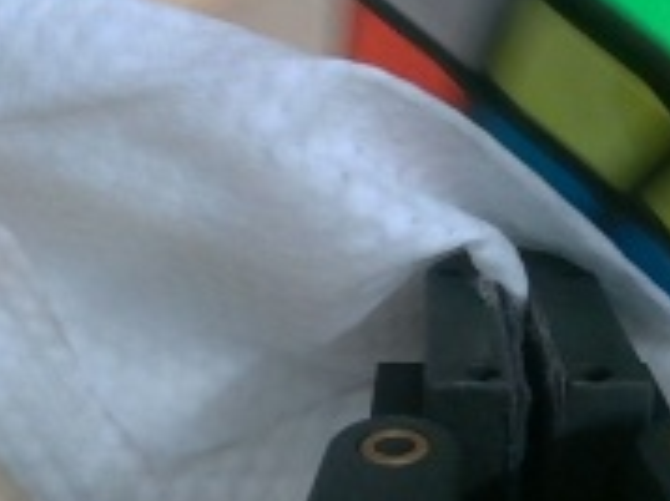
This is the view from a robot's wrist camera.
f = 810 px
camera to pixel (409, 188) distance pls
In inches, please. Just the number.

3.6

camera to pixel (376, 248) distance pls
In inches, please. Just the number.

3.6

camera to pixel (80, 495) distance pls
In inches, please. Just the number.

3.7

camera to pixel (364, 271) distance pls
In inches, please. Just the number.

3.6

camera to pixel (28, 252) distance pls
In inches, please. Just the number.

3.8

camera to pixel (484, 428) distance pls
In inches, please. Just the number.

2.9

